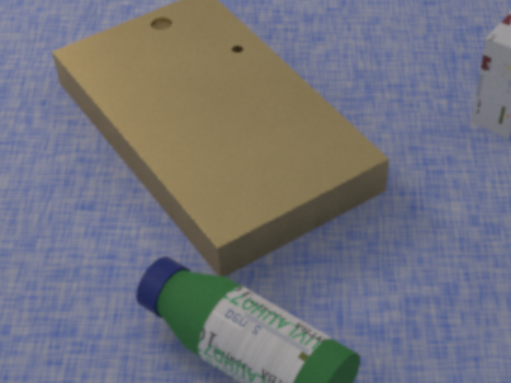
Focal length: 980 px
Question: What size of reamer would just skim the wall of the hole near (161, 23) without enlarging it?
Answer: approximately 0.6 inches

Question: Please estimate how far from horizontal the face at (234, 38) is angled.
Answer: approximately 1 deg

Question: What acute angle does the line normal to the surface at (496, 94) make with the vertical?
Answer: approximately 90 deg

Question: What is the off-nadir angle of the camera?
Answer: approximately 43 deg

